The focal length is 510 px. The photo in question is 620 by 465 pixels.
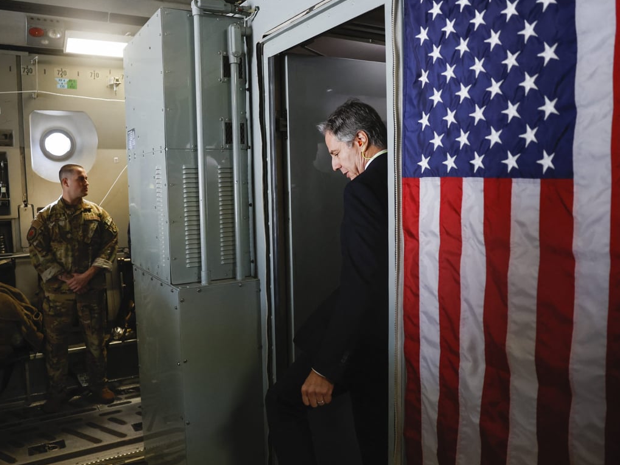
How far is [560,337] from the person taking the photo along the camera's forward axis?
4.49 feet

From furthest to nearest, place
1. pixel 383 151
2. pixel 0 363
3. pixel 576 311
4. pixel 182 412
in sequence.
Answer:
1. pixel 0 363
2. pixel 182 412
3. pixel 383 151
4. pixel 576 311

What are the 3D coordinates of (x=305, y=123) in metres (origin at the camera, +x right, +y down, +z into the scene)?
(-0.03, -0.61, 2.84)

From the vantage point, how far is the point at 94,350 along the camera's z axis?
451 centimetres

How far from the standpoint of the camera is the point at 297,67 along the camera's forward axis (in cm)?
279

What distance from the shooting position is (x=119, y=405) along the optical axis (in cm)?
435

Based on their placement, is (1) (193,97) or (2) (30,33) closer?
(1) (193,97)

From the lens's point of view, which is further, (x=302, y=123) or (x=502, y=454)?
(x=302, y=123)

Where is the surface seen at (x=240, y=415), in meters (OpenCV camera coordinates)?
(-0.40, 1.04, 2.91)

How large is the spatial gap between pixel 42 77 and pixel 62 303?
2139mm

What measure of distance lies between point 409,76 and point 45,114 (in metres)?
4.13

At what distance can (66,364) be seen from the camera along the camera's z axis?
441 cm

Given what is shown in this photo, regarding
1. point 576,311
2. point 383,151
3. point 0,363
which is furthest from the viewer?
point 0,363

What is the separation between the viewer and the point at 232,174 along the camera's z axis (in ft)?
9.46

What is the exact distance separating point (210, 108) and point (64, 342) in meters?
2.82

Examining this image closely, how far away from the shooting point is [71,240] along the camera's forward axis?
14.6ft

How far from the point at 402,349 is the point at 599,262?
2.59ft

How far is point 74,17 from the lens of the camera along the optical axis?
4470 mm

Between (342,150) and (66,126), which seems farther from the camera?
(66,126)

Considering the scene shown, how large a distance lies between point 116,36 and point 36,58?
78cm

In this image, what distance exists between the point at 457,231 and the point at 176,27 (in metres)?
1.93

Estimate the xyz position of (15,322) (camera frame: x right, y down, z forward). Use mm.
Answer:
(-2465, 751, 4193)
